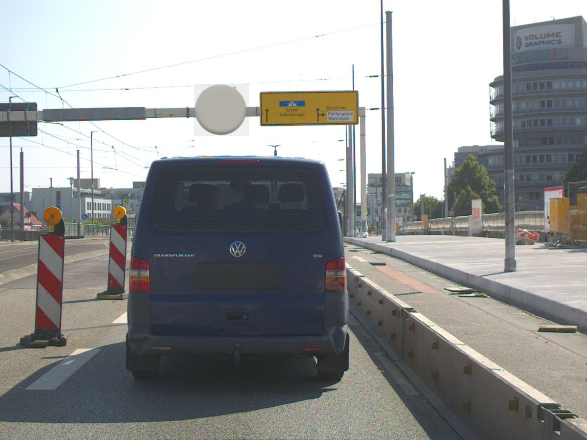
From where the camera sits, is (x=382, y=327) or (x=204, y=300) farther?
(x=382, y=327)

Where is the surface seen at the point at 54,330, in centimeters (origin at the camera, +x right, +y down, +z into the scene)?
(-260, 119, 1364)

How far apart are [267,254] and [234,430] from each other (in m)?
1.73

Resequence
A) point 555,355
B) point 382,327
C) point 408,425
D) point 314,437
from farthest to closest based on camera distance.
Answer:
point 382,327 > point 555,355 > point 408,425 > point 314,437

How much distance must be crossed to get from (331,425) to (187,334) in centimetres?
155

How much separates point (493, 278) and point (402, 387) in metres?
13.8

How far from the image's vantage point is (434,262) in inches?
1321

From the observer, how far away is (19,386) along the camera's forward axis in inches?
415

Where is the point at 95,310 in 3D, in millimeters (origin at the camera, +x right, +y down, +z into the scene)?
(-2854, 1289, 18115)

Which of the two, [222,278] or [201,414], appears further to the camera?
[222,278]

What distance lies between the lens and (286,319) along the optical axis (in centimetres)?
985

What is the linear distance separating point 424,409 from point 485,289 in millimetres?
14808

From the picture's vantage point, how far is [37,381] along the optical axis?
10.8m

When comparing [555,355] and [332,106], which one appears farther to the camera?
[332,106]

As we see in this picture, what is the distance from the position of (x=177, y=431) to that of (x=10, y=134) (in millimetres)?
69153

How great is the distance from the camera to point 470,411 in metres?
8.15

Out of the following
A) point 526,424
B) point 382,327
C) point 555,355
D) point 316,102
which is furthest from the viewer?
point 316,102

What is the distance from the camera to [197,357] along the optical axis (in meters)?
9.80

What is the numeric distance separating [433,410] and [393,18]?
4891cm

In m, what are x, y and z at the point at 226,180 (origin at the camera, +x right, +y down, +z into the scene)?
(-0.53, -0.31, 9.89)

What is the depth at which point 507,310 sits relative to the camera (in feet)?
64.9

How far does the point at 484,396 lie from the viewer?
8179 millimetres

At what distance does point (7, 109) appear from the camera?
7495 centimetres
